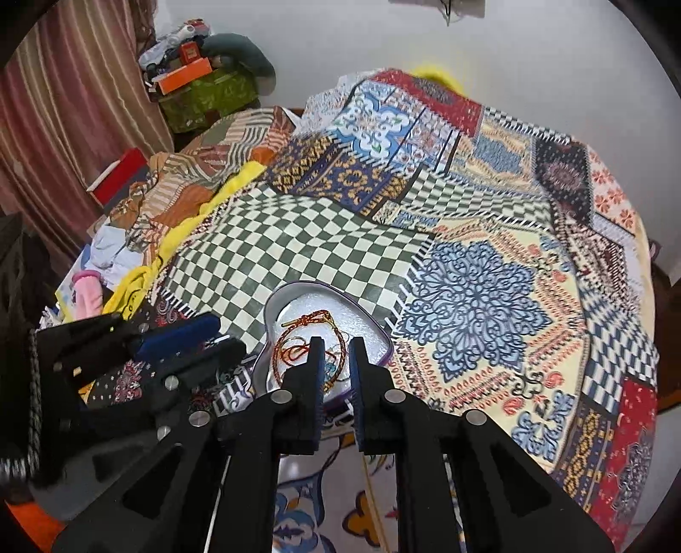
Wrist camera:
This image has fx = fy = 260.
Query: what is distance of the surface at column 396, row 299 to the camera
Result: 21.4 cm
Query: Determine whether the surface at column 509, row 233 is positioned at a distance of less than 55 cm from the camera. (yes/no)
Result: yes
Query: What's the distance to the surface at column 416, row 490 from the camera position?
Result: 4.0 cm
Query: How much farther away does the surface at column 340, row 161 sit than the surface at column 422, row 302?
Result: 15.7 cm
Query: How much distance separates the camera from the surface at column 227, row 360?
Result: 13.2 cm
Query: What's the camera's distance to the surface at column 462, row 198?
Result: 31.8 cm
